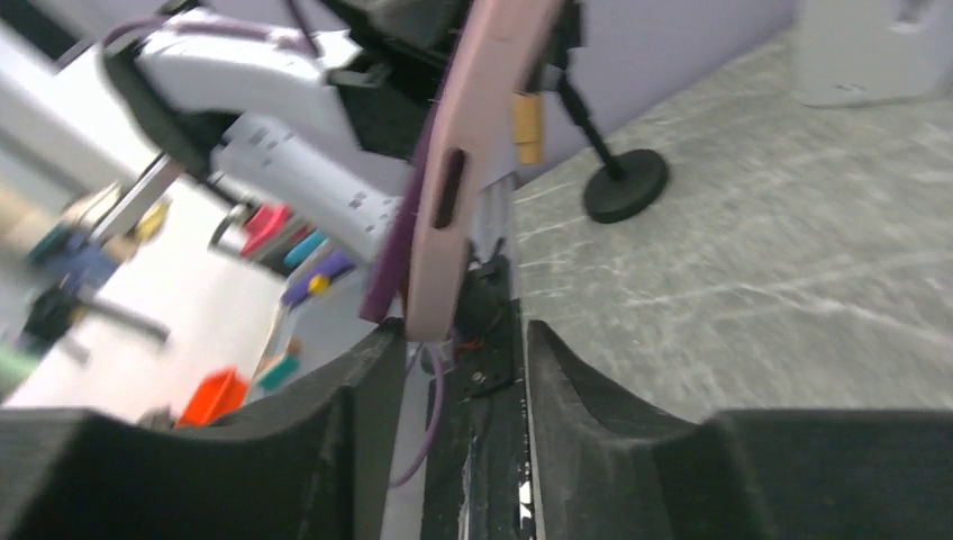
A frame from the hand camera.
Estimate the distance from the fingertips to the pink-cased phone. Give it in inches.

3.5 in

